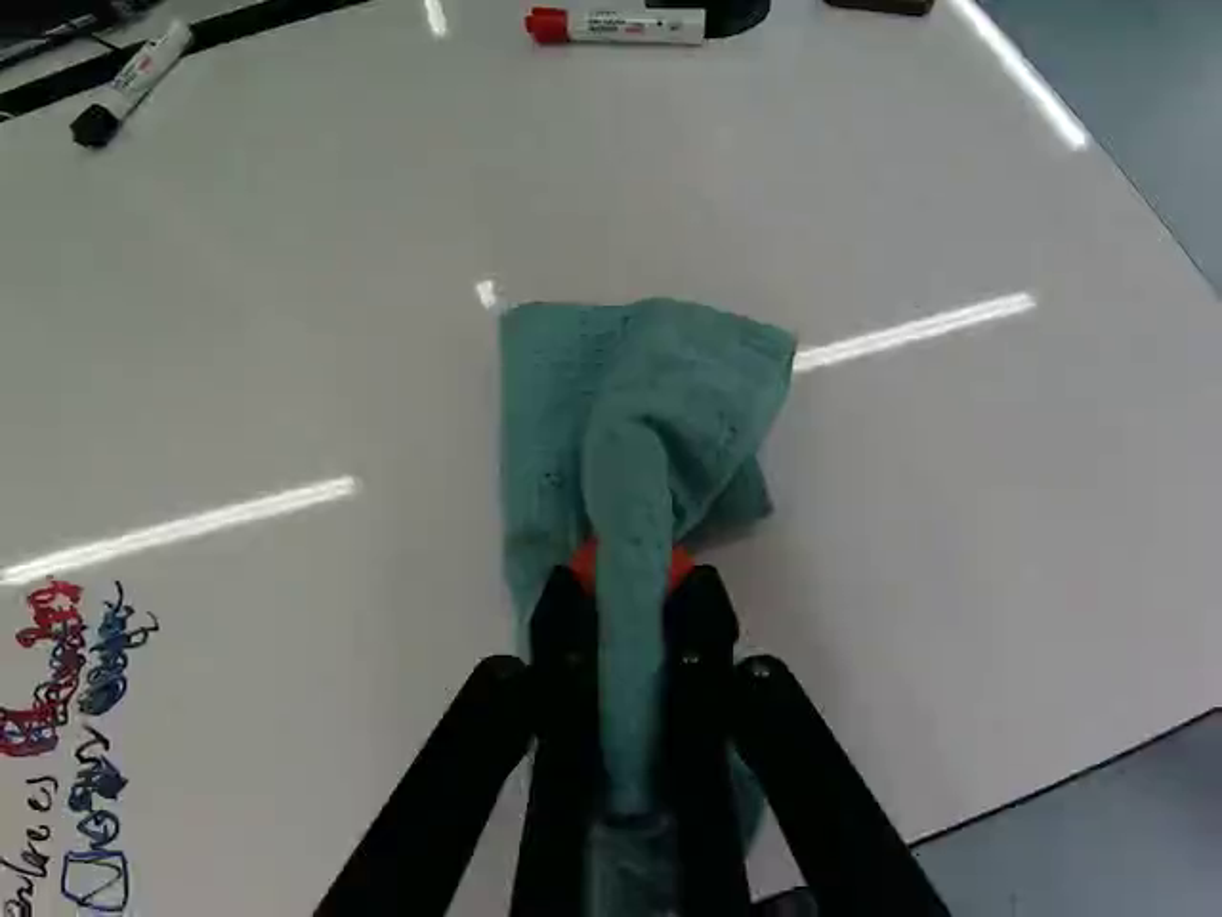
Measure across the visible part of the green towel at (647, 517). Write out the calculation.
Actual size ≈ 15.8 cm
Endpoints: (647, 300), (647, 812)
Apparent size = 812 - 300 = 512 px
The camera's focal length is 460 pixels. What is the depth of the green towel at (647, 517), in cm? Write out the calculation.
Distance from the camera = focal length · actual size / apparent size = 460 · 15.8 / 512 = 14.2 cm
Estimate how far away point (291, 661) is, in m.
0.20
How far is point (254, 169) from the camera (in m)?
0.29
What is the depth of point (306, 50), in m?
0.32
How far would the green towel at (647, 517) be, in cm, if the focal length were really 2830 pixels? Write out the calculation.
Distance from the camera = focal length · actual size / apparent size = 2830 · 15.8 / 512 = 87.3 cm
